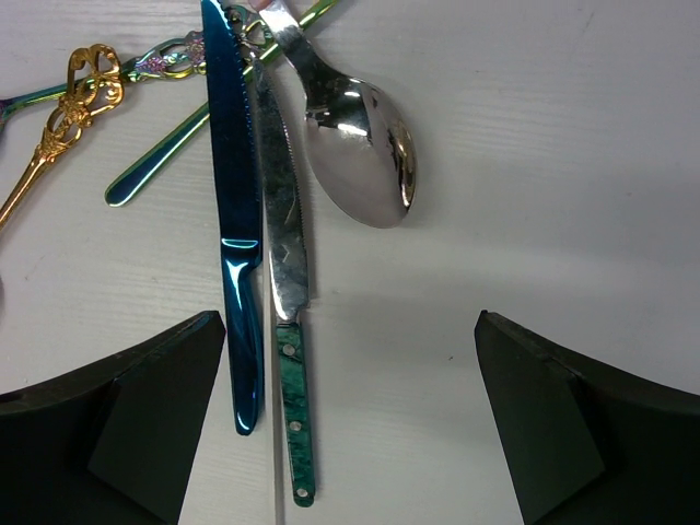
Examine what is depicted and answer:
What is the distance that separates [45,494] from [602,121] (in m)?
0.198

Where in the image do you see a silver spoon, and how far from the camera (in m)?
[361,142], 0.159 m

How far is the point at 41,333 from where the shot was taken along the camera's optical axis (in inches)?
9.41

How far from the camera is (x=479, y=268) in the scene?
191 millimetres

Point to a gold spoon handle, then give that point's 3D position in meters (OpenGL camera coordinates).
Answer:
[55, 119], at (-0.133, 0.064, -0.194)

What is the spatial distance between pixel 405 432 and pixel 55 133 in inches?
8.78

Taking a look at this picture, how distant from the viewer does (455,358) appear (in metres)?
0.207

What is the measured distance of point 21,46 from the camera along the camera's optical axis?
0.188m

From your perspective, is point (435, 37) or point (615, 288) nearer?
point (435, 37)

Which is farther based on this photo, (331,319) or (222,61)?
(331,319)

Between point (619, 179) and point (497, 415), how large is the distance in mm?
110

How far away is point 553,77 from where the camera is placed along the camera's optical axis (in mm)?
162

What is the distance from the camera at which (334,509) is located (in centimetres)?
25.0

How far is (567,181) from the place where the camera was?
0.569ft

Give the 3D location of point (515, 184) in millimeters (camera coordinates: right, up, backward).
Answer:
(70, 31, -177)

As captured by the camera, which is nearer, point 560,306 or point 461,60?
point 461,60

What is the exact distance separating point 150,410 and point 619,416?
9.4cm

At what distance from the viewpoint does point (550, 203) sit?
17.7 cm

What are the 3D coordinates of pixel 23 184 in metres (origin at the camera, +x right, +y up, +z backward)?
(-0.158, 0.037, -0.208)
